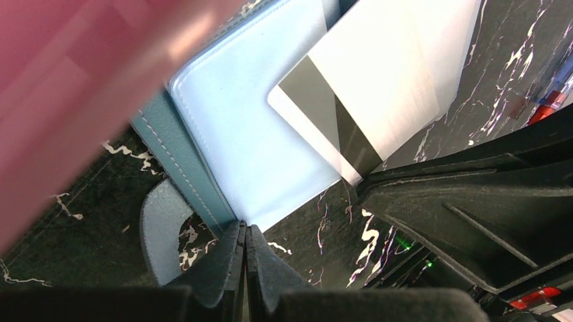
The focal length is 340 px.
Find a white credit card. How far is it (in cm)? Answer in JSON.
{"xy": [355, 97], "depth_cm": 12.6}
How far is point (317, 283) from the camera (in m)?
0.262
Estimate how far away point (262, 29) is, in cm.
9.0
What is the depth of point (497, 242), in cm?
15.2
